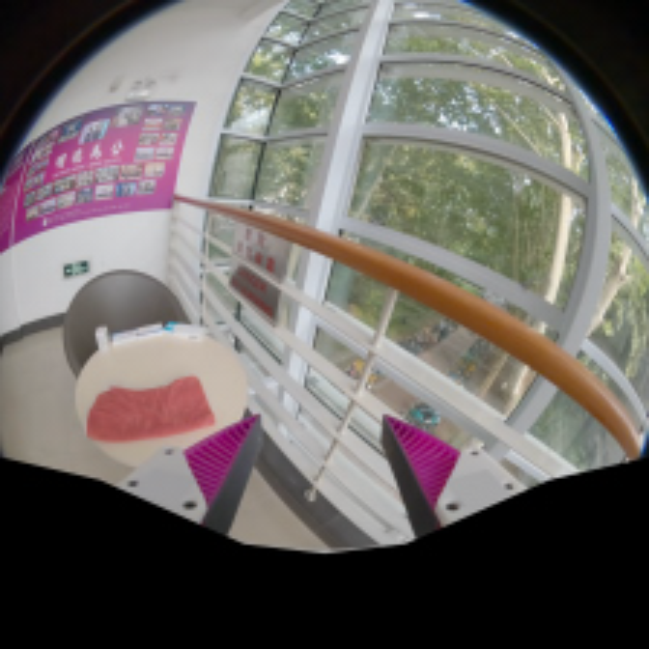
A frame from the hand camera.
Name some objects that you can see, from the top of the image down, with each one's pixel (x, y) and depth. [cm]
1. red and white sign: [265, 250]; 84.1 cm
2. red cloth: [123, 415]; 44.7 cm

